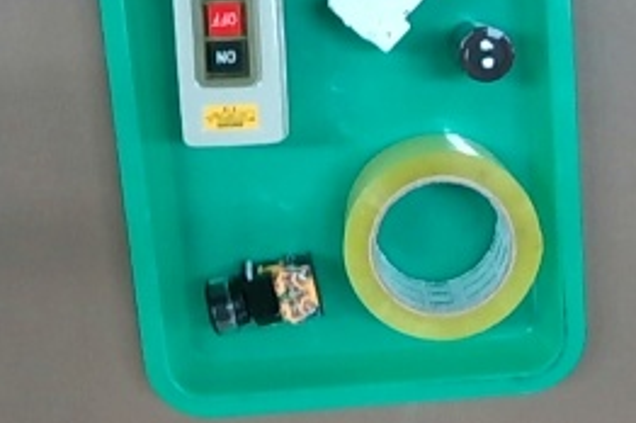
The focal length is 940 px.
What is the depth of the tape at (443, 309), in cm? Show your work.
Actual size ≈ 11.6 cm
Edges: (364, 167), (510, 313)
Apparent size = sqrt((510 - 364)^2 + (313 - 167)^2) = 206 px
Depth = focal length * actual size / apparent size = 940 * 11.6 / 206 = 52.9 cm
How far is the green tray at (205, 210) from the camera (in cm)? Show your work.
Actual size ≈ 26.0 cm
Edges: (118, 140), (573, 103)
Apparent size = sqrt((573 - 118)^2 + (140 - 103)^2) = 457 px
Depth = focal length * actual size / apparent size = 940 * 26.0 / 457 = 53.5 cm
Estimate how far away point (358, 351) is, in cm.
58.2
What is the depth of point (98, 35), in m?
0.55
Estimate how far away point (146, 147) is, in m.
0.55
